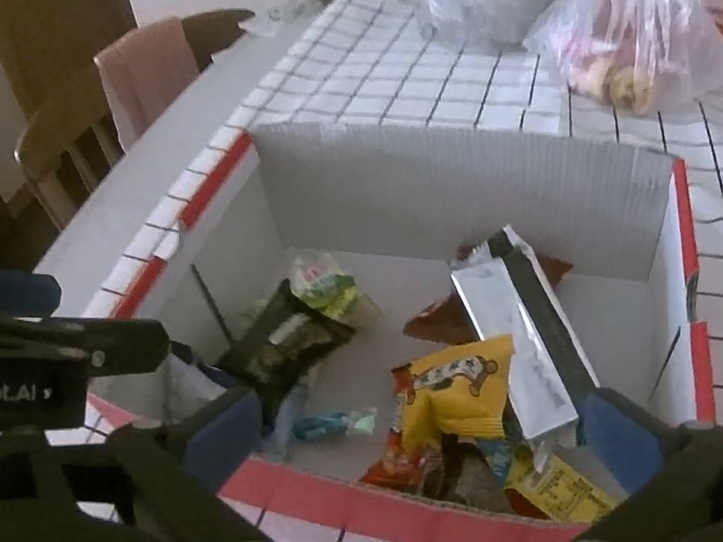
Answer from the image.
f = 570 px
Q: Width across the yellow snack packet located at (x=460, y=384), please. (Unit: millimetres) No need to be exact.
A: roughly 47 millimeters
Q: How far does the yellow snack packet located at (x=460, y=384) lie from the point of view of this shot, in millimetres? No need to be exact.
A: roughly 247 millimeters
